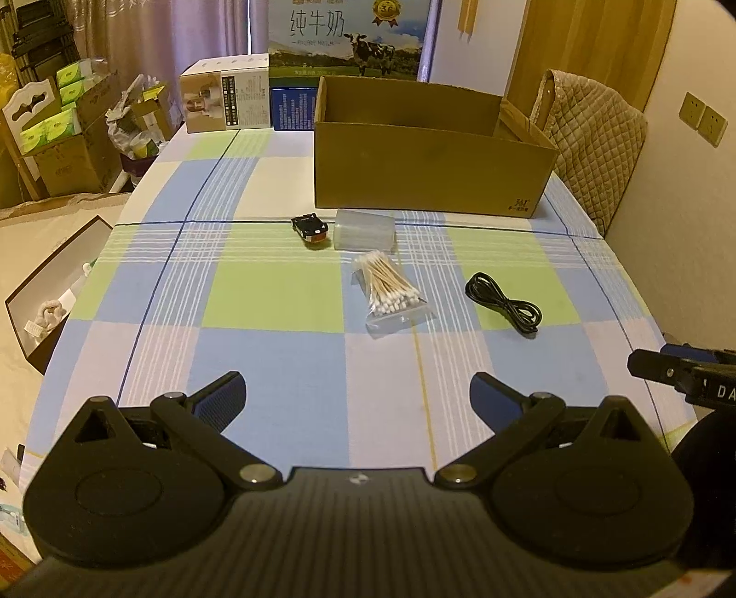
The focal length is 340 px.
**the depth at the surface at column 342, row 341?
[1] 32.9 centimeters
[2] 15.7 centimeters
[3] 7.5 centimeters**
[1] 32.9 centimeters

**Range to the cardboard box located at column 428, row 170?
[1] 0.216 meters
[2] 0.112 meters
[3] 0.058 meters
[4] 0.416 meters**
[4] 0.416 meters

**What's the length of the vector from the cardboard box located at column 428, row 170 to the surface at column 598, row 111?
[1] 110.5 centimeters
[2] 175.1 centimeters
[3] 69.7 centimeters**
[3] 69.7 centimeters

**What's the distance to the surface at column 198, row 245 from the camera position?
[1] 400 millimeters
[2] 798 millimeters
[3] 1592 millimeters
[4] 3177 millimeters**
[1] 400 millimeters

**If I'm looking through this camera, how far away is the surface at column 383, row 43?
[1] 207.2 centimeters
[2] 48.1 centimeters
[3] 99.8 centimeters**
[2] 48.1 centimeters

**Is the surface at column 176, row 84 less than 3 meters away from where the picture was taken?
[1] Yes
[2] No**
[1] Yes

